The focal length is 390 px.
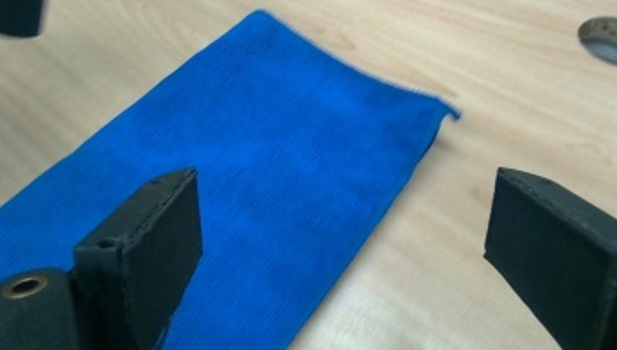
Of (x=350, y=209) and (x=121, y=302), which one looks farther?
(x=350, y=209)

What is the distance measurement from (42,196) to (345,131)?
0.506ft

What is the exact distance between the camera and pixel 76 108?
0.771 ft

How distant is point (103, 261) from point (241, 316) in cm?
10.6

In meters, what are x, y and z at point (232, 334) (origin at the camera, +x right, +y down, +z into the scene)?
(-0.030, 0.063, 0.156)

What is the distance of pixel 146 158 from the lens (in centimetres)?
20.5

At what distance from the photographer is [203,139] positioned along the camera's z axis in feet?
0.695

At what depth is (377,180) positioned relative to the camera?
7.50 inches

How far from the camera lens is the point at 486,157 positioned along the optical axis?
0.663 ft

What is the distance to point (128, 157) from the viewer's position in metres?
0.205

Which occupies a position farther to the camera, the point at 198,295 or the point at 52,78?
the point at 52,78

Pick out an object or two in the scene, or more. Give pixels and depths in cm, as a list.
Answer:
- cloth (264, 192): 19.3 cm

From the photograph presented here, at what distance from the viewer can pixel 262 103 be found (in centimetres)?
22.4

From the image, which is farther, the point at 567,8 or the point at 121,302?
the point at 567,8

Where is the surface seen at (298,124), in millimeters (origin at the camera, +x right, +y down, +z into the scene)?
(-5, -28, 216)

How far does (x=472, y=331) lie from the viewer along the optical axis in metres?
0.159

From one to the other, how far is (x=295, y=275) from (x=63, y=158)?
0.135 meters

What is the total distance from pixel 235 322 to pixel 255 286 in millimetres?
16
